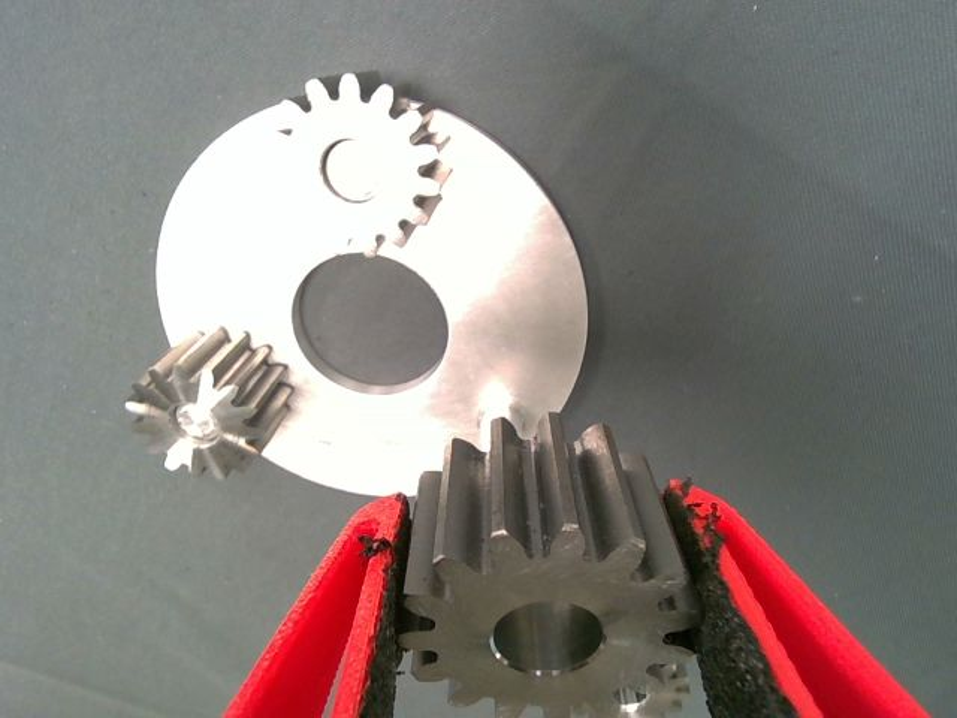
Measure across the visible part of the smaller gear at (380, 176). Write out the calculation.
Actual size ≈ 4.3 cm
Opposite edges: (338, 85), (409, 237)
Size in the image = √((409 − 338)² + (237 − 85)²) = 168 px
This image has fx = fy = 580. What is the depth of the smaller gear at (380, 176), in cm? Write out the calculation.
Distance = focal length × actual size ÷ size in the image = 580 × 4.3 ÷ 168 = 14.8 cm
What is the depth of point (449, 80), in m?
0.153
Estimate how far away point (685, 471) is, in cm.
21.3
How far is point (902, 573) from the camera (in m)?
0.231
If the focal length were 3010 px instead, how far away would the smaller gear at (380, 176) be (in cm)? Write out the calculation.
Distance = focal length × actual size ÷ size in the image = 3010 × 4.3 ÷ 168 = 77.0 cm
